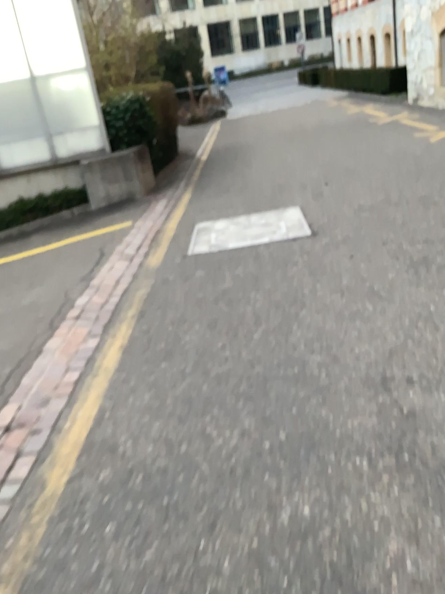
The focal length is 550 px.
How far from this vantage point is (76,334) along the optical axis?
11.9ft

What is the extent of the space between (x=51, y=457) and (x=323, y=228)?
10.3ft

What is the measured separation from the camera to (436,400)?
228cm

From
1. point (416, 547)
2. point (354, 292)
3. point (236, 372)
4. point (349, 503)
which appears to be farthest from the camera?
point (354, 292)

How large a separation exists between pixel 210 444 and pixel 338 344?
95cm

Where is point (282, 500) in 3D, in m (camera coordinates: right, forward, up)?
(0.21, 1.94, -0.70)

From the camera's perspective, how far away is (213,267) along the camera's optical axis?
440 cm

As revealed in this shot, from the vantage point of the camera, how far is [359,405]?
236 centimetres

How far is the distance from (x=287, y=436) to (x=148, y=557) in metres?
0.72

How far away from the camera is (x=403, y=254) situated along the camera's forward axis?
3.93m

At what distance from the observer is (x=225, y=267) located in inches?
171

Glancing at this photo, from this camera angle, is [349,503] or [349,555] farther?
[349,503]

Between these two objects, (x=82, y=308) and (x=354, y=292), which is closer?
(x=354, y=292)

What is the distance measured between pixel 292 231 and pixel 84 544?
344cm

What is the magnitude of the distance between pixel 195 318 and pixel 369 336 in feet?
3.78

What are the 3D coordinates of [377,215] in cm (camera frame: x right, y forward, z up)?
(136, 485, 71)

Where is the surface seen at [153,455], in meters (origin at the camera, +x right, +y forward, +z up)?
(-0.28, 2.31, -0.65)

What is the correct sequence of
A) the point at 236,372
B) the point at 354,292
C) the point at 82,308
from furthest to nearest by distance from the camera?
1. the point at 82,308
2. the point at 354,292
3. the point at 236,372

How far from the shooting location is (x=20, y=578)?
1.82 metres

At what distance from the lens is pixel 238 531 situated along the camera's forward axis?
72.4 inches

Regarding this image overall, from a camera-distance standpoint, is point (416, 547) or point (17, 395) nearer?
point (416, 547)

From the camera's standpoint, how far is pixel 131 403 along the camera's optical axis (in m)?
2.73

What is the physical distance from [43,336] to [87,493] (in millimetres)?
1724
